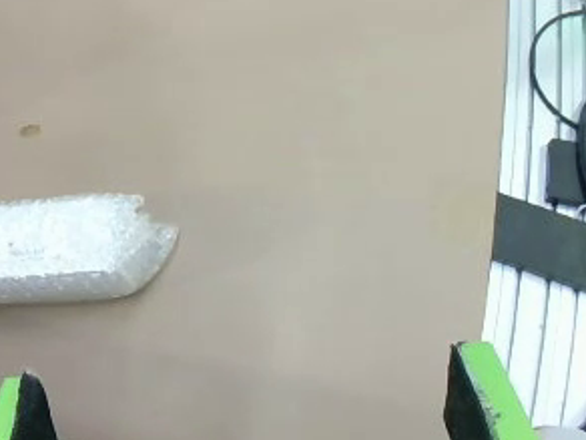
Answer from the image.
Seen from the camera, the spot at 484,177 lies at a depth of 526 millimeters.
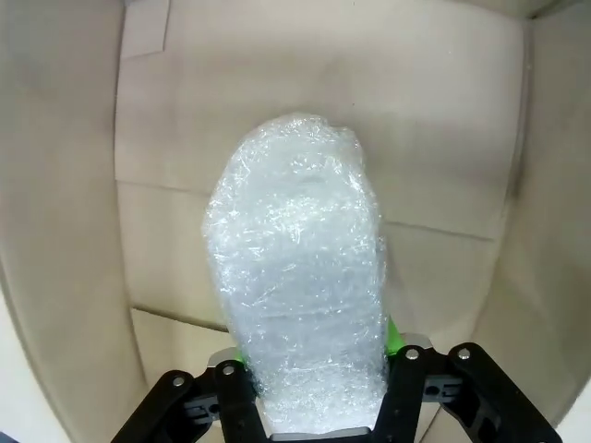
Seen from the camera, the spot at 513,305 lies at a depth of 143 millimeters.
